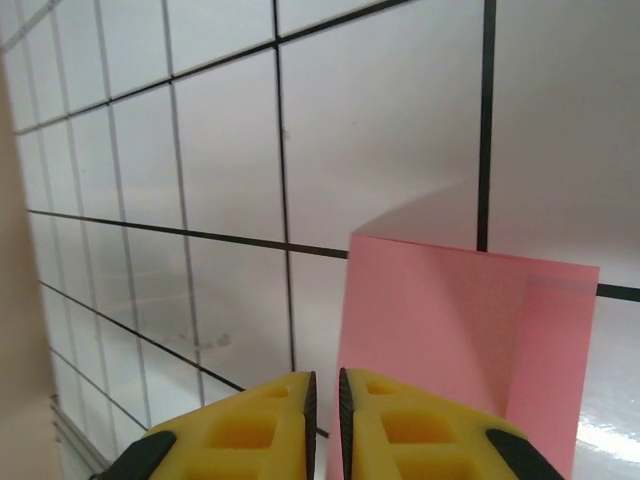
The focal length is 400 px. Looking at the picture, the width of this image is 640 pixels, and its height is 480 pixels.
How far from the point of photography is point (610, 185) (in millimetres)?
113

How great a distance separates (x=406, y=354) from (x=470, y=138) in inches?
3.40

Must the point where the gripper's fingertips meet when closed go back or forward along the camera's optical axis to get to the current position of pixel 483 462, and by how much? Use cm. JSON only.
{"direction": "back", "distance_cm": 3.8}

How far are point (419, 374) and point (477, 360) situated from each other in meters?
0.026

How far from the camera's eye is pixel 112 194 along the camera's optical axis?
1.126 ft

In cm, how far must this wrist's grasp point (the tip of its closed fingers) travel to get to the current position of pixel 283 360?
13.7

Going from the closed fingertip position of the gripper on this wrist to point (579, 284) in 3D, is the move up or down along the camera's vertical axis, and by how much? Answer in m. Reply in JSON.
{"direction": "up", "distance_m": 0.022}

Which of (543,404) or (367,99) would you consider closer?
(543,404)

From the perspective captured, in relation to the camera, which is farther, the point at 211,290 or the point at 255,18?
the point at 211,290

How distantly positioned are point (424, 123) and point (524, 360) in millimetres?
91

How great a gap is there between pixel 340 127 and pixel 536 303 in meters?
0.104

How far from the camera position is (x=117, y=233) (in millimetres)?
350

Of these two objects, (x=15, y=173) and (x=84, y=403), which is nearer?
(x=84, y=403)

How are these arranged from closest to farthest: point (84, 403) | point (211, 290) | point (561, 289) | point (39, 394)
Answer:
point (561, 289)
point (211, 290)
point (84, 403)
point (39, 394)

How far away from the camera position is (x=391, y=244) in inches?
6.35

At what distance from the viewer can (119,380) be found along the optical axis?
0.405 m

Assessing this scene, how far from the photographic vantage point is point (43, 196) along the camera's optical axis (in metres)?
0.481

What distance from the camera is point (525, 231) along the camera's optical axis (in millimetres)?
130

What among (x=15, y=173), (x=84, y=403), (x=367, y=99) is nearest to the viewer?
(x=367, y=99)

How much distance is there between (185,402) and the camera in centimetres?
31.4

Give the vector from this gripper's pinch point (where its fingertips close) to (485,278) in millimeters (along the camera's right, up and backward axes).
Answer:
(55, 23, -42)

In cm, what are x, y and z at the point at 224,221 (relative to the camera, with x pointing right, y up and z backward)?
(-5.8, 1.4, -24.0)

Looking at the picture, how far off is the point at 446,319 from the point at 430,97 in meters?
0.082

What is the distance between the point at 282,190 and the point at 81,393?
1.565ft

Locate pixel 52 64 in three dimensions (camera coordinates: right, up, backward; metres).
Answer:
(-0.267, 0.179, -0.390)

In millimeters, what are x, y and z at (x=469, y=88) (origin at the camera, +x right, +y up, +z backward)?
(51, 53, -135)

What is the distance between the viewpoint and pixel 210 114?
23.2 centimetres
